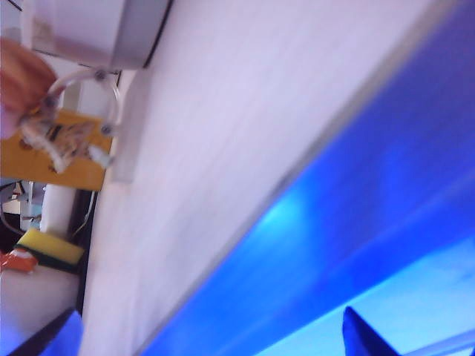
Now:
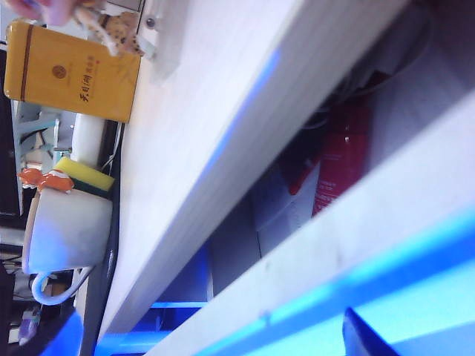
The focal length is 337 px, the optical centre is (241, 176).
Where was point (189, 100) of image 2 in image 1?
[135, 242]
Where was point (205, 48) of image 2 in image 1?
[150, 195]
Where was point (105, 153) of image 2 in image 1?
[78, 219]
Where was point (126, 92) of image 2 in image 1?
hidden
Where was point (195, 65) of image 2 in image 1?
[142, 204]
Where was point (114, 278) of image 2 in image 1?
out of view
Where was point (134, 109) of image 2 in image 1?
[106, 181]
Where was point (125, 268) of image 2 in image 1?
out of view
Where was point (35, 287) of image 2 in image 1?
out of view
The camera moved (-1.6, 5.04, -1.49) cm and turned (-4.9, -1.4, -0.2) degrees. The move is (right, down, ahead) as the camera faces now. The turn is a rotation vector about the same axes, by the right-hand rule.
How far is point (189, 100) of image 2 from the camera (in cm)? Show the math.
Same point in image 1: (135, 242)
Lens distortion: small
Corrected for the turn = (135, 242) rotated by (4.9, 1.4, 0.2) degrees = (145, 212)
Disparity in y = 212 - 100 = 112 px
Pixels from centre = 212 - 176 = 36 px
Depth = (focal length × move down - pixels from centre × move ahead) / disparity = (337 × 5.04 - 36 × (-1.49)) / 112 = (1698.48 - (-53.64)) / 112 = 1752.12 / 112 = 15.6 cm
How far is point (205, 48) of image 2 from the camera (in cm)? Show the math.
Same point in image 1: (150, 195)
Lens distortion: small
Corrected for the turn = (150, 195) rotated by (4.9, 1.4, 0.2) degrees = (159, 166)
Disparity in y = 166 - 48 = 118 px
Pixels from centre = 166 - 176 = -10 px
Depth = (focal length × move down - pixels from centre × move ahead) / disparity = (337 × 5.04 - (-10) × (-1.49)) / 118 = (1698.48 - 14.9) / 118 = 1683.58 / 118 = 14.3 cm
